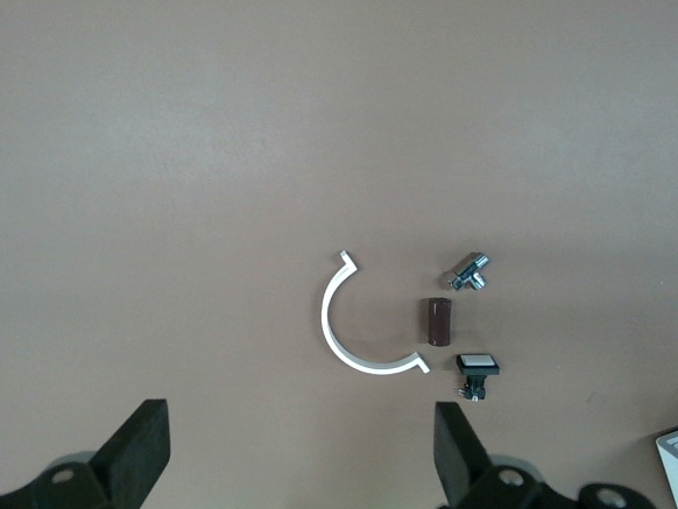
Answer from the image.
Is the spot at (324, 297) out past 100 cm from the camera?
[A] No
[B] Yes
A

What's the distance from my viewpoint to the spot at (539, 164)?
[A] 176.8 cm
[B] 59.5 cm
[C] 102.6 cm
B

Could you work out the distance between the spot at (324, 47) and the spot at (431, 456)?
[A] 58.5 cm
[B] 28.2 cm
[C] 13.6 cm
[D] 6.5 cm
A

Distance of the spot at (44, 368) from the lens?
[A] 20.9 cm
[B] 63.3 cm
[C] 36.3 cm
B

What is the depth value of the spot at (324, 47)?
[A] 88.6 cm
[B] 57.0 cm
B

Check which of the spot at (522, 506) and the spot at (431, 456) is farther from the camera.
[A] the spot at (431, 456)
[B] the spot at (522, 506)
A

